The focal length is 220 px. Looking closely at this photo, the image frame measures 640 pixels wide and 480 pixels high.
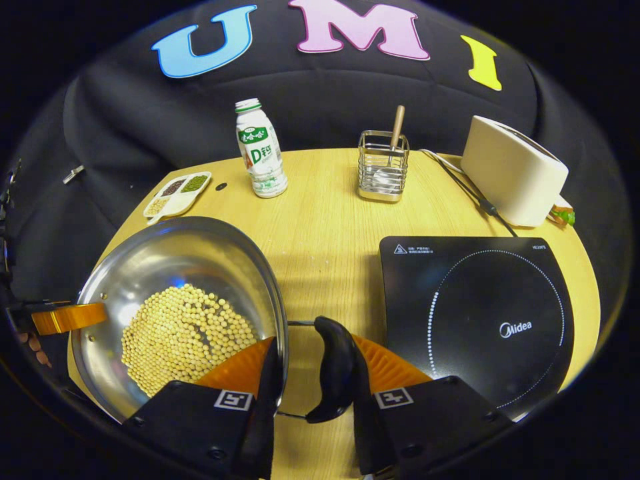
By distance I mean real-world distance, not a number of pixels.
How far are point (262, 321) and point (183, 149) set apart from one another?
0.68 meters

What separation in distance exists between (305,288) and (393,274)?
107 millimetres

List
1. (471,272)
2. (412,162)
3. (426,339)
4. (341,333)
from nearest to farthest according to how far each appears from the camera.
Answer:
(341,333), (426,339), (471,272), (412,162)

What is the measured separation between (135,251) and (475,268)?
38.3 cm

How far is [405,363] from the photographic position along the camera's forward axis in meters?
0.09

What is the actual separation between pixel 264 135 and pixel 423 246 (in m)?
0.28

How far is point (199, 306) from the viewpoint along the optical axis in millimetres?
190

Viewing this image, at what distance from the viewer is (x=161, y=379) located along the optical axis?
0.409 ft

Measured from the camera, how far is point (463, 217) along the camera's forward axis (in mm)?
305

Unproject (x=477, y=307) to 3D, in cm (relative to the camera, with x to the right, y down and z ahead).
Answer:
(15.2, 7.1, 15.4)

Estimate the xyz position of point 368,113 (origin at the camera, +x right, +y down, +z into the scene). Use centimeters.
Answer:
(14.2, -41.0, 49.8)

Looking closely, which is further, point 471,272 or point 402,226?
point 402,226

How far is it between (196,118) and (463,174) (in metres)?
0.74

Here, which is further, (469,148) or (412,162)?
(412,162)

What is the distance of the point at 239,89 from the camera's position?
0.41m

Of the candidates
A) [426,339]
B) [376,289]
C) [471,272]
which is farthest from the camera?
[376,289]

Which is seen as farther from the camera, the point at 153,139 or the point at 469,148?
the point at 153,139

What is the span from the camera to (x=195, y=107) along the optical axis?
42.1 centimetres

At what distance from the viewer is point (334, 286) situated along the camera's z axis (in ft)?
0.81

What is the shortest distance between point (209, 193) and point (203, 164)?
272 millimetres

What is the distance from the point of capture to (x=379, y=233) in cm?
30.0

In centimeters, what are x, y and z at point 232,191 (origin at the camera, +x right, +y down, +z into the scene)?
(-18.2, -11.6, 41.2)

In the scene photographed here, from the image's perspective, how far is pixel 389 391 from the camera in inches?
2.36
